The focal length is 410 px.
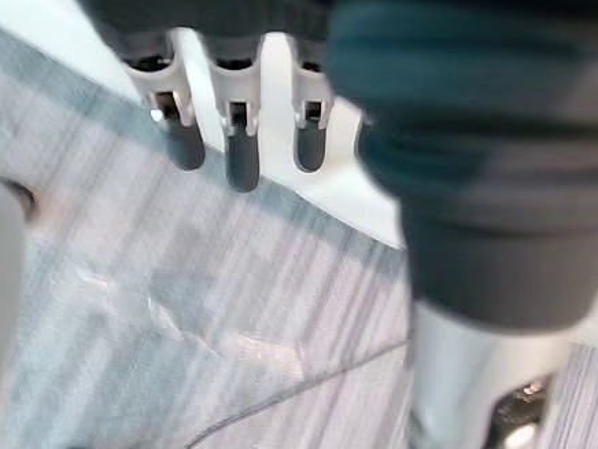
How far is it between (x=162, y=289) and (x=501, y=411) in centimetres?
58.4

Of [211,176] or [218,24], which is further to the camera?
[211,176]

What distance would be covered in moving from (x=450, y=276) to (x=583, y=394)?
124.2 centimetres

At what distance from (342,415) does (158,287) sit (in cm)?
39.1

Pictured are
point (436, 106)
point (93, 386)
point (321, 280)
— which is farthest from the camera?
point (321, 280)

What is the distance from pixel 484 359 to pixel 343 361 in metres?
0.682

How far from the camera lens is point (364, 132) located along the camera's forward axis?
65 mm

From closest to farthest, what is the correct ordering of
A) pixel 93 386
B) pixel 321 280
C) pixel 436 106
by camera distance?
pixel 436 106, pixel 93 386, pixel 321 280

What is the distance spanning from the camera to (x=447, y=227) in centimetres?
6.0

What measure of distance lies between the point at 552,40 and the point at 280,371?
2.192ft

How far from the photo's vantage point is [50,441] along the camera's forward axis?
52.1 cm

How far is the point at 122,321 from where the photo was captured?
0.573 meters

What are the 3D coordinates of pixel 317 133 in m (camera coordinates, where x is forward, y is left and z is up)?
(0.173, -0.007, 0.037)

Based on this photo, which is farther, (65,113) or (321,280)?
(321,280)

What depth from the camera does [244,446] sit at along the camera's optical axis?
630mm

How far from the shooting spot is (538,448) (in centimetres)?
92.9

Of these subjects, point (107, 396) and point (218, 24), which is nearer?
point (218, 24)

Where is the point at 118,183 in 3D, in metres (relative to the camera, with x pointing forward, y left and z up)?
(0.587, 0.256, 0.057)

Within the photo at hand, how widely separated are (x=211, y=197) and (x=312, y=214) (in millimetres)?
168

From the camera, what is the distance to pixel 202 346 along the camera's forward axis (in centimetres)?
61.2

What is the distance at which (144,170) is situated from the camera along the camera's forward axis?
603mm

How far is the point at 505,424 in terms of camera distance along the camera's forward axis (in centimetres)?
6.9

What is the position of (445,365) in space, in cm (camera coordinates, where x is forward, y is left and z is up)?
(6.9, -2.5, -2.4)
